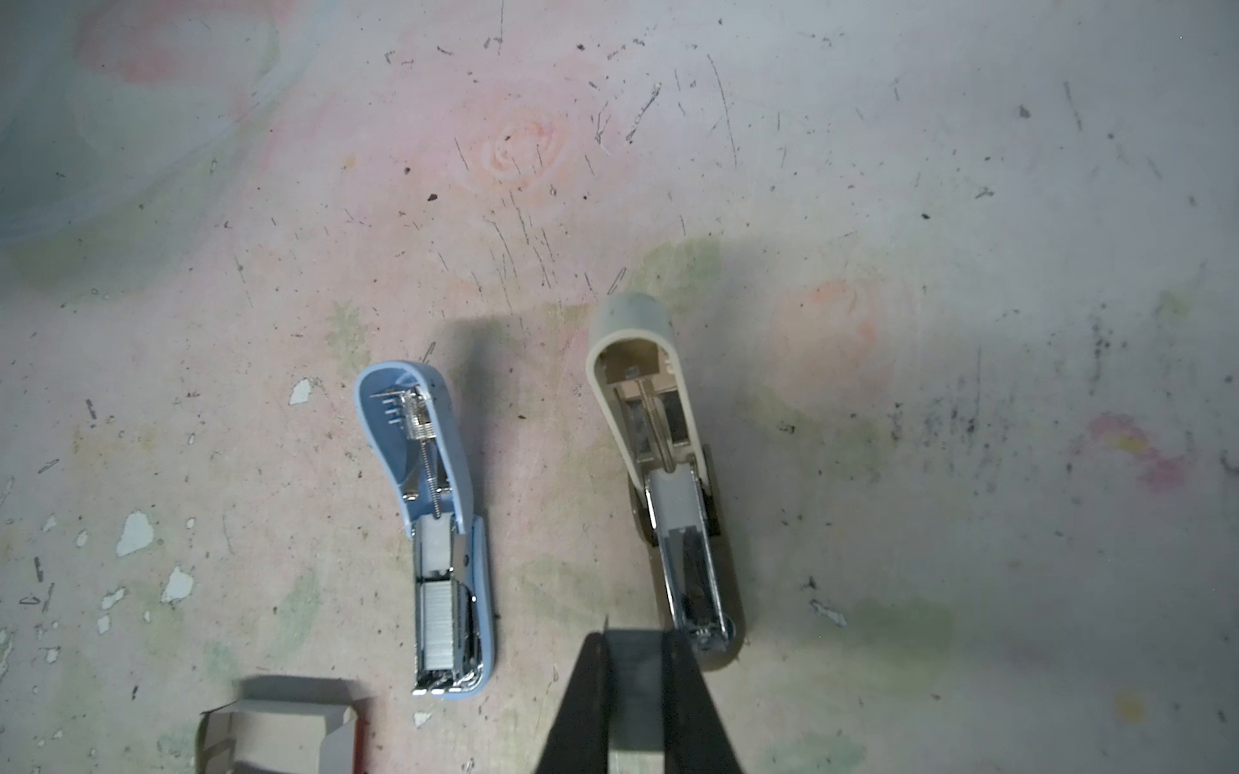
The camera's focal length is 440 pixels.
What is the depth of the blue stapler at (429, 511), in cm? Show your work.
Physical size ≈ 11.1 cm
Endpoints: (399, 361), (466, 696)
Apparent size = √((466 − 399)² + (696 − 361)²) = 342 px
Distance from the camera = focal length × physical size / apparent size = 440 × 11.1 / 342 = 14.3 cm
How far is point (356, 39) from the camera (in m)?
0.222
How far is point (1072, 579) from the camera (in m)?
0.131
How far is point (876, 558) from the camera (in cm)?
14.2
